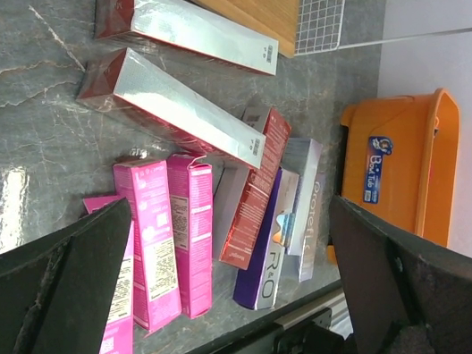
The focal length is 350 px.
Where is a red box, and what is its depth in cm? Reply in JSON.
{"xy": [244, 188], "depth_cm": 40.4}
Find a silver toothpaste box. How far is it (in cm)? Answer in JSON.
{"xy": [135, 11], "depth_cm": 25.7}
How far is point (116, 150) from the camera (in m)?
0.32
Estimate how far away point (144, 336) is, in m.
0.36
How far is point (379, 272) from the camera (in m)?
0.10
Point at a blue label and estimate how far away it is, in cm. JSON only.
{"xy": [380, 147], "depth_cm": 61.6}
